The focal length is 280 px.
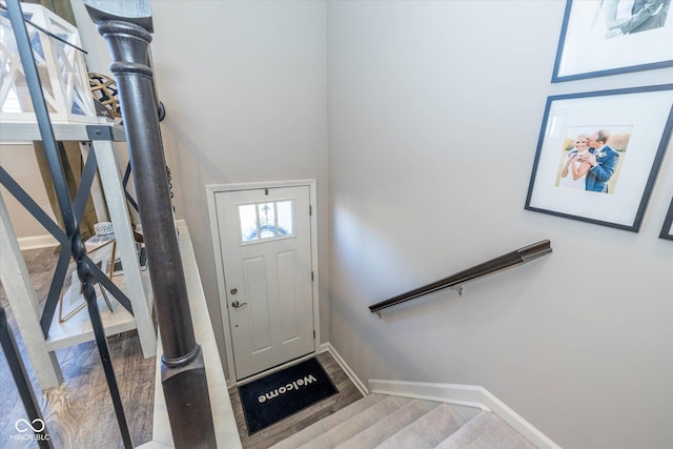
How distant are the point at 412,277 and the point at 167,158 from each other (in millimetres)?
2210

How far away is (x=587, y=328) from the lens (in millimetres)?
1198

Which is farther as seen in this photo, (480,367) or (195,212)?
(195,212)

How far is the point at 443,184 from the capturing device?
1.76 metres

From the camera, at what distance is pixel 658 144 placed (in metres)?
0.95

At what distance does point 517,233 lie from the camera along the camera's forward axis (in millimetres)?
1408

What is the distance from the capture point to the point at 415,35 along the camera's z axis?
1812 millimetres

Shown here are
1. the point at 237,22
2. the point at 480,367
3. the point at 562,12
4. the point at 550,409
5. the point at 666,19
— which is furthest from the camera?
the point at 237,22

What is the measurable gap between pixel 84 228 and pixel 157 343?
1397 millimetres

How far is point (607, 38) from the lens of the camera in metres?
1.03

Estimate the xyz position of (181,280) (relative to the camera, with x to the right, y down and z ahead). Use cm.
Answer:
(-33, 12, 60)

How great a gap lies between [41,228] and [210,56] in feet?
6.79

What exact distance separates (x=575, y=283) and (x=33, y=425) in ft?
5.68

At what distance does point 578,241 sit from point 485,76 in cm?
91

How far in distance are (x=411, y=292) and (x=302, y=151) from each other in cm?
178

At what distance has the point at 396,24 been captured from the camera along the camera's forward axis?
1.94m

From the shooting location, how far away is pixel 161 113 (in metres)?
2.06

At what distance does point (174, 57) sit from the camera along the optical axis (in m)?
2.21

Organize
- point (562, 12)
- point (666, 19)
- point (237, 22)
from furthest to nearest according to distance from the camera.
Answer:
point (237, 22)
point (562, 12)
point (666, 19)

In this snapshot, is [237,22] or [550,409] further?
[237,22]

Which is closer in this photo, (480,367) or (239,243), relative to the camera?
(480,367)

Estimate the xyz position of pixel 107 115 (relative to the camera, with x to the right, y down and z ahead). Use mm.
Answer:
(-1095, -524, 1354)

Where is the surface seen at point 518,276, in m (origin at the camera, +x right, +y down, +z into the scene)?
(0.92, 0.26, 1.42)
